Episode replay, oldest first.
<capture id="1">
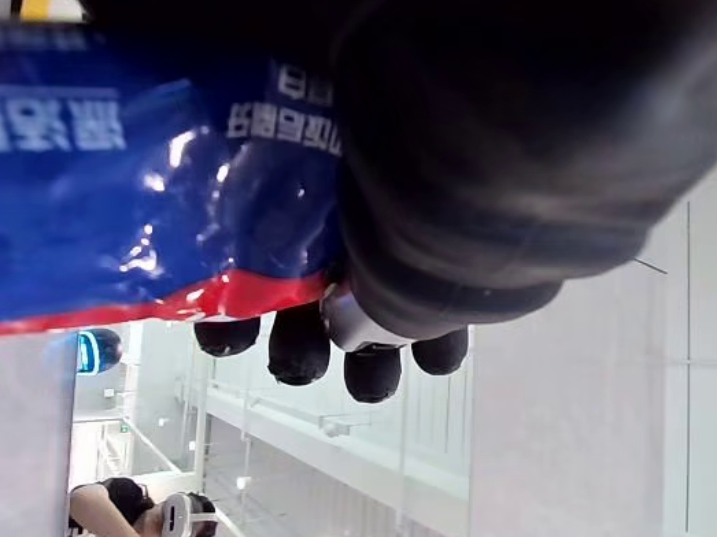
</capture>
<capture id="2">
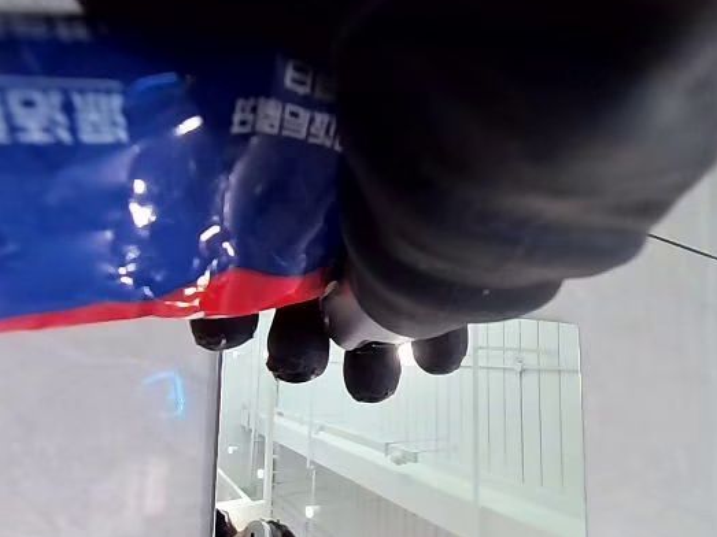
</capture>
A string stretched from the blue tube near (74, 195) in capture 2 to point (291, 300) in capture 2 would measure 5 cm.
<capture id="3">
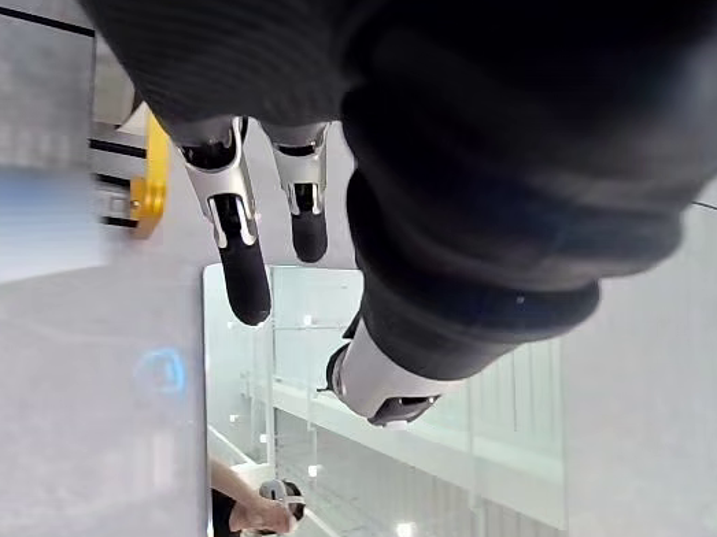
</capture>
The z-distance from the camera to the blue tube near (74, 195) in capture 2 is 6 cm.
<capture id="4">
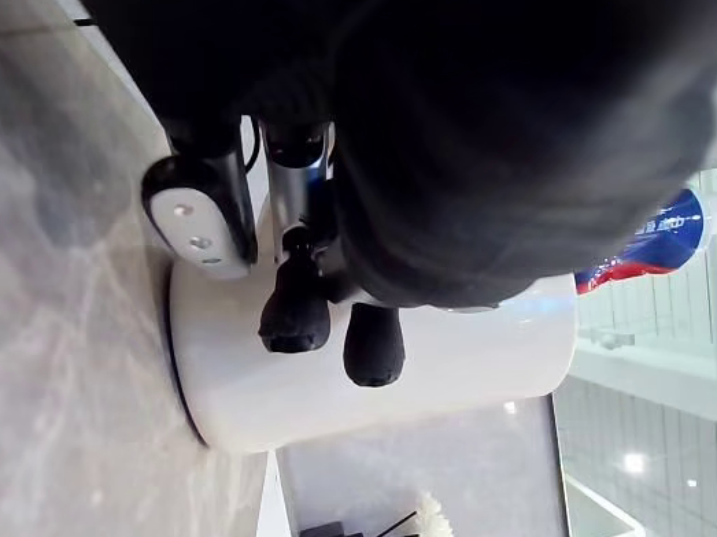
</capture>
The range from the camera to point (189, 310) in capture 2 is 9 cm.
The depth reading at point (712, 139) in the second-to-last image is 5 cm.
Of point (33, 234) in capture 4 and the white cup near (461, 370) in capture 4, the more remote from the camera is the white cup near (461, 370) in capture 4.
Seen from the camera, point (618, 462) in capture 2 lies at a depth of 74 cm.
